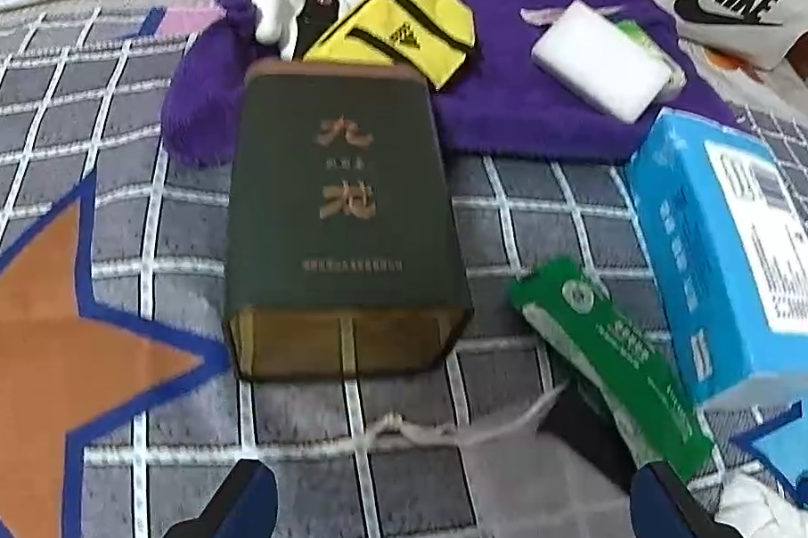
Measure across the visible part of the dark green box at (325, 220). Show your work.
Actual span ≈ 7.5 cm
Edges: (229, 220), (453, 220)
Span in pixels = 453 − 229 = 224 px
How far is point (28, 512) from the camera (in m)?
0.148
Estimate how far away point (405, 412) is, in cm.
21.2
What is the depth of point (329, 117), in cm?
18.9
